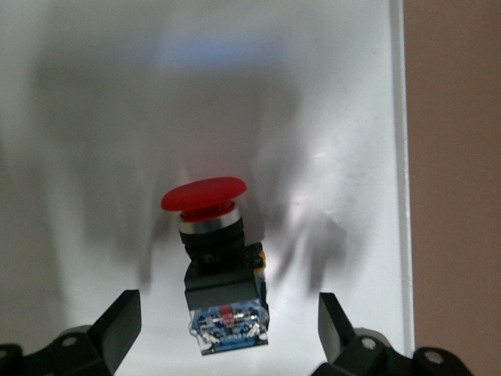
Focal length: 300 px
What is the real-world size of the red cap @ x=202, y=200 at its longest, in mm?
39 millimetres
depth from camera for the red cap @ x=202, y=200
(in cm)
13.7 centimetres
